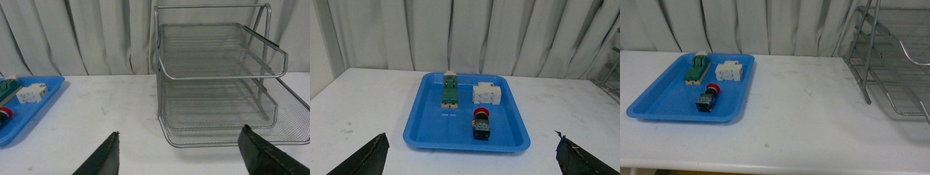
### How far away is the button at x=481, y=123 from the hand's fingertips? In centimeters, please.
36.8 cm.

